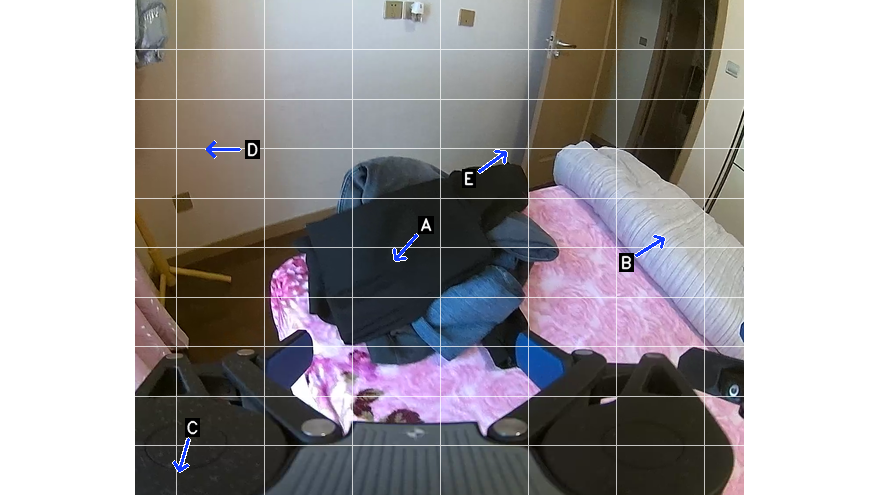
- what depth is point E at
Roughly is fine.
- 1947 millimetres.
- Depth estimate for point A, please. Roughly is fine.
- 524 millimetres.
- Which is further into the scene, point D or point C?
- Point D.
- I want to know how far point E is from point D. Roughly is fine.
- 1617 millimetres.
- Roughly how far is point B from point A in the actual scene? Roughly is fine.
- 716 millimetres.
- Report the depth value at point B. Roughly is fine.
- 741 millimetres.
